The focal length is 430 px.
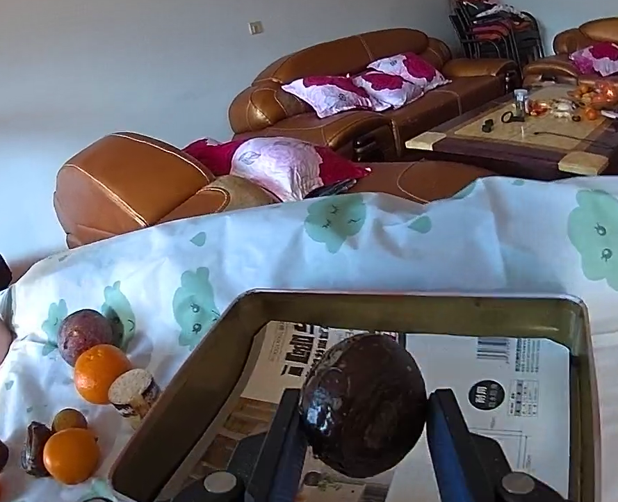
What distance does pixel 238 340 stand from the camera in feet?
0.866

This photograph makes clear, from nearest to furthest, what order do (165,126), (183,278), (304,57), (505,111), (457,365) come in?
1. (457,365)
2. (183,278)
3. (505,111)
4. (165,126)
5. (304,57)

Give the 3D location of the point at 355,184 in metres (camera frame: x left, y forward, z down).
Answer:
(-0.165, 1.525, -0.240)

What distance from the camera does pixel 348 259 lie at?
0.267 metres

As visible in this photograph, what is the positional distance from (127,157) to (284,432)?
4.454 feet

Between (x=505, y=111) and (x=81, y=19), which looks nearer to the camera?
(x=505, y=111)

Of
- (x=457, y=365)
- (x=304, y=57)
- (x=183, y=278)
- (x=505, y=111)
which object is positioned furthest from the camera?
(x=304, y=57)

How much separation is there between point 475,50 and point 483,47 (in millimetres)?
86

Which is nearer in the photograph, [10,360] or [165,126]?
[10,360]

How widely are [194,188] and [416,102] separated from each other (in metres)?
1.761

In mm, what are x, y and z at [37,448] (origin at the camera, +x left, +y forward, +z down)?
(188, 222, 124)

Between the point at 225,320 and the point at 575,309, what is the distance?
195mm

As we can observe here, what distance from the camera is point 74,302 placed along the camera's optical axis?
373 millimetres

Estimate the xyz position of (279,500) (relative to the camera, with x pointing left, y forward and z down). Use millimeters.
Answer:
(7, 77, 51)

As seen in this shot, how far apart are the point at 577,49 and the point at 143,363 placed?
3.930 m

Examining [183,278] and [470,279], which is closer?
[470,279]

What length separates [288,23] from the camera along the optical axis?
2773 millimetres

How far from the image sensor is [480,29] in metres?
3.299

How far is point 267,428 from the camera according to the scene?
22.5cm

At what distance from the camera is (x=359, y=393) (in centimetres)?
10.0

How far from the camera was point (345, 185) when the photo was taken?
149.9 centimetres

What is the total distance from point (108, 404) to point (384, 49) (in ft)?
10.715

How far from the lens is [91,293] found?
1.186 feet
